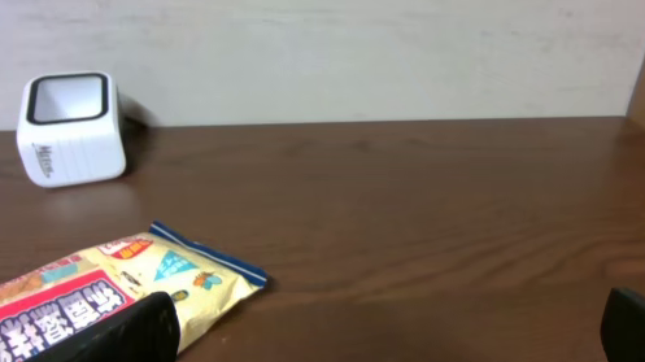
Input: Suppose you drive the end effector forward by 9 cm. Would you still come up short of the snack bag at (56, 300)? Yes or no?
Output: yes
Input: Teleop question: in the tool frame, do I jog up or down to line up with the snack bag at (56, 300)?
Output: down
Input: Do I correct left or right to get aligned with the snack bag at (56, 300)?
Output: left
